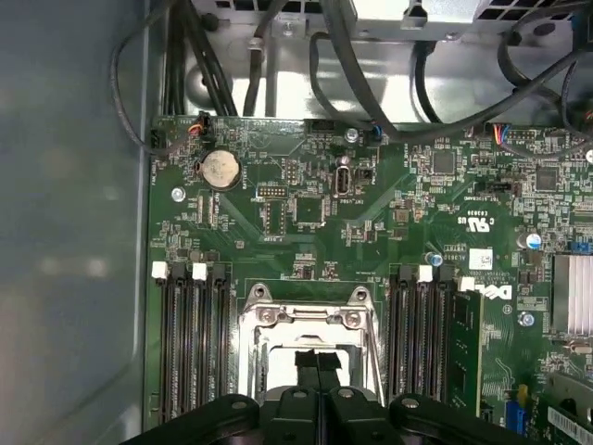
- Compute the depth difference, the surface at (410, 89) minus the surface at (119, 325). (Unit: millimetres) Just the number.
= 38
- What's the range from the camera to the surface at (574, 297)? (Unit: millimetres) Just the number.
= 195
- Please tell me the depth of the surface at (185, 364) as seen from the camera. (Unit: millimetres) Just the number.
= 203
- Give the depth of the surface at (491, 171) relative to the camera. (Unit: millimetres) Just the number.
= 206
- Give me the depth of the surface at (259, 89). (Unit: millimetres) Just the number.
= 221
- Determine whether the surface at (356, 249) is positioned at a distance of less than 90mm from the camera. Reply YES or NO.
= NO
